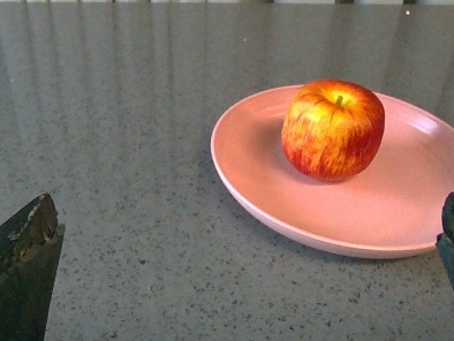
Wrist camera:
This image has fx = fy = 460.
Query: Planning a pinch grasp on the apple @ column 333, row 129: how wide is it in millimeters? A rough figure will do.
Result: I'd estimate 67 millimeters.
